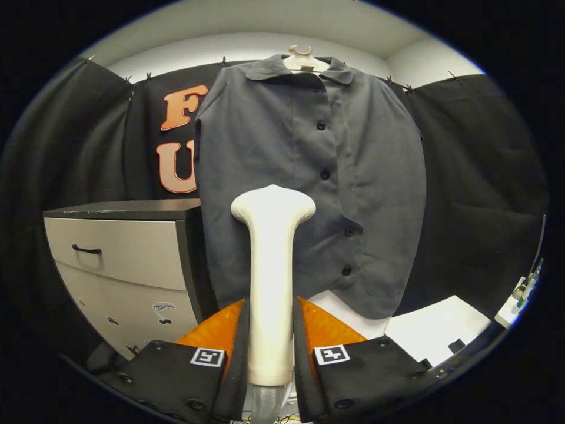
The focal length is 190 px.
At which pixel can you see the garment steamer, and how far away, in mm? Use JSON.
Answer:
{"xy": [272, 277], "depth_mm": 138}

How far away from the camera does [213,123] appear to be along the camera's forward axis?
0.889 ft

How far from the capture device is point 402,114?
0.296 metres

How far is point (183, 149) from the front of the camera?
866mm

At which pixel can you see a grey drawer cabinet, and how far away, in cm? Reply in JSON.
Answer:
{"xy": [124, 258], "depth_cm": 28.3}

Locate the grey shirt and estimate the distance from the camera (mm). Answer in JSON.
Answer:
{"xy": [312, 183], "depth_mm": 302}

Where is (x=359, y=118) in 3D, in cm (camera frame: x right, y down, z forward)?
(15.3, -21.0, 31.2)

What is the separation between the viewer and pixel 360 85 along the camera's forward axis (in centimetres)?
31.5

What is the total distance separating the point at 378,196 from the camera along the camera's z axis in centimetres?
30.9

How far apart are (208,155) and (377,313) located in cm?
46.2

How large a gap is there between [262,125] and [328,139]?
0.372 feet

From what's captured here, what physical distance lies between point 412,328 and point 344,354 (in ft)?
2.866

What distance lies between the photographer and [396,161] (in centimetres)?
30.3

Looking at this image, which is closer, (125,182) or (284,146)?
(284,146)

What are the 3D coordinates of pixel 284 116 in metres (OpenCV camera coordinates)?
(0.006, -0.191, 0.299)

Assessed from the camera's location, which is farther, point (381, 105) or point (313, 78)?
point (381, 105)

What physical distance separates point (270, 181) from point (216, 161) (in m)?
0.093

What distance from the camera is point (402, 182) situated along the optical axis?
29.9 centimetres

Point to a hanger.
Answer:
[302, 60]

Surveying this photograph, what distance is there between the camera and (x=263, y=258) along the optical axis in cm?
15.3

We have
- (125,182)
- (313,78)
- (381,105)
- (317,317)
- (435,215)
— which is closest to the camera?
(317,317)
